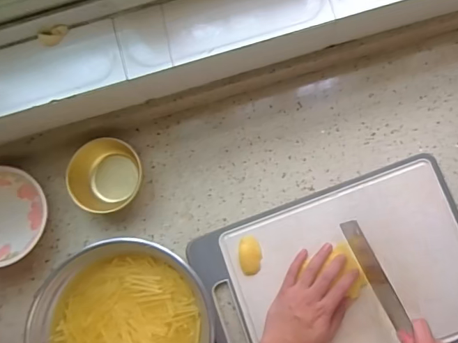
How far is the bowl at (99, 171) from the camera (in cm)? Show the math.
Edge pixels: (65, 175), (142, 175)
Actual span ~ 12.4 cm
Span in pixels = 142 - 65 = 77 px
Focal length ~ 410 px
Distance = focal length * actual span / span in pixels = 410 * 12.4 / 77 = 66.0 cm
